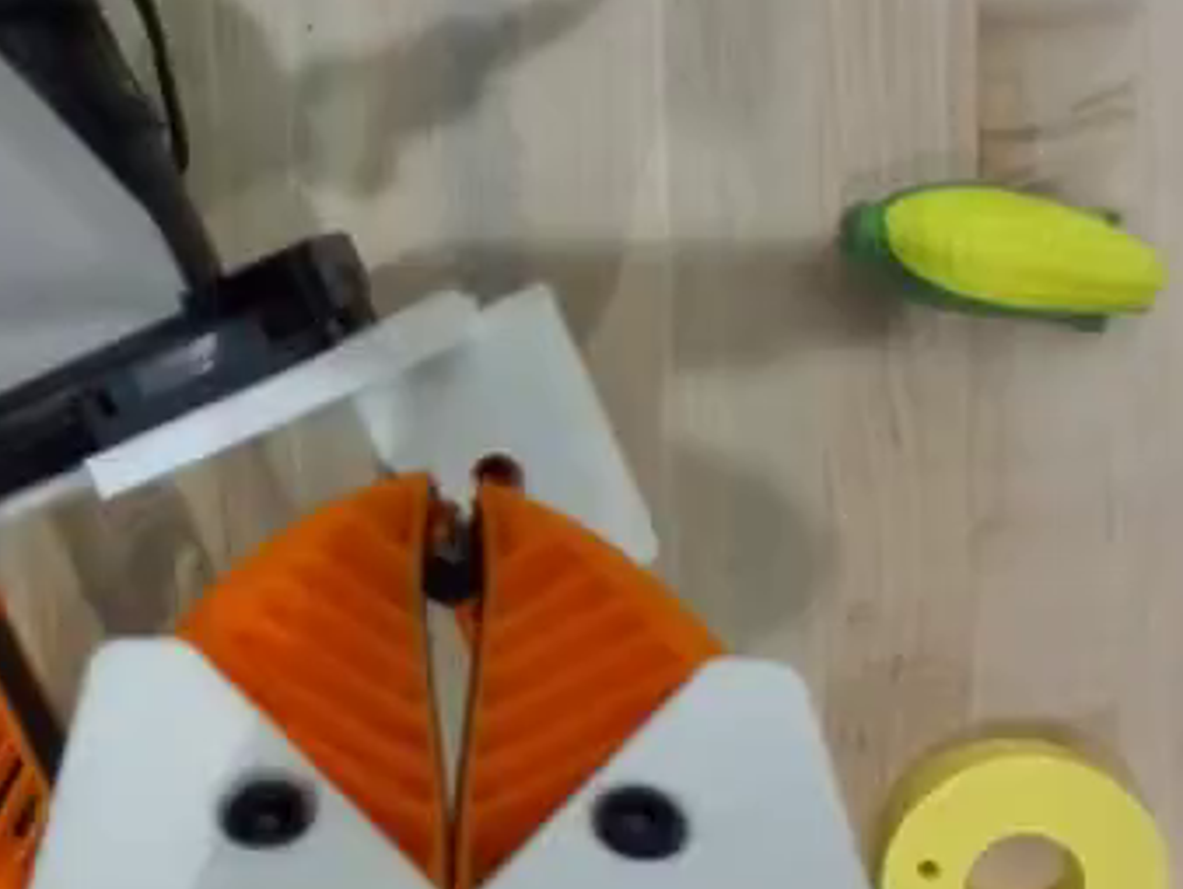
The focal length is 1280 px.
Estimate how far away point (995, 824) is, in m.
0.406
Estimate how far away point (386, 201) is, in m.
0.407
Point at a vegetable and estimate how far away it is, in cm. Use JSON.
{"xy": [1002, 250], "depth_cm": 36.5}
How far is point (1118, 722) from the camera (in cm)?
41.4
